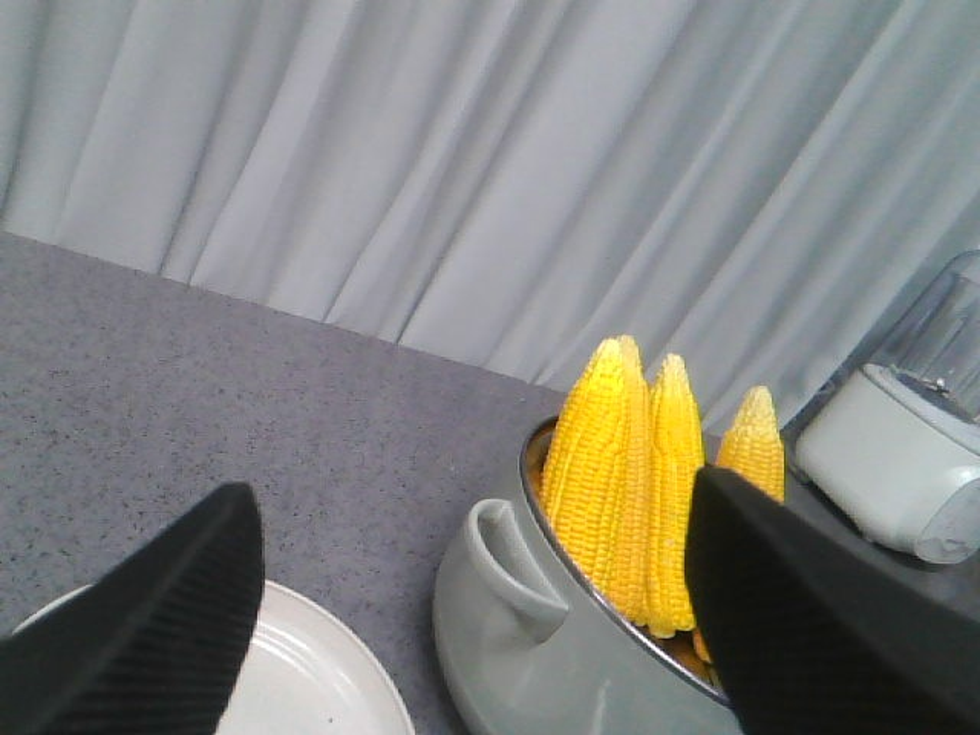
The gripper's remaining advance to be level with the corn at 751,450 is 313 mm.
The gripper's remaining advance to be level with the pot at 539,657 is 182 mm.
The tool-frame vertical offset from the gripper line to the pot at 539,657 comes out to 207 mm down.
Relative to the gripper, the pot at 539,657 is on the right.
To center on the corn at 751,450, the arm must translate right.
